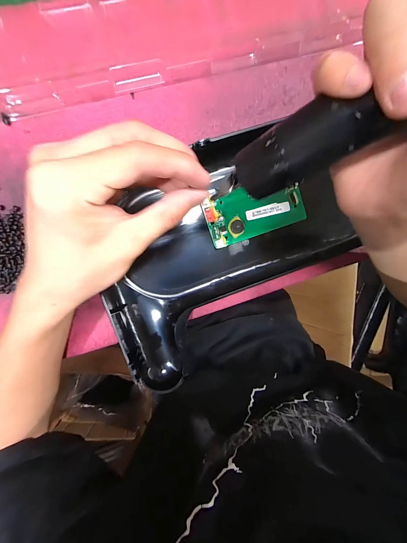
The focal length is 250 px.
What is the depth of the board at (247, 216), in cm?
26.4
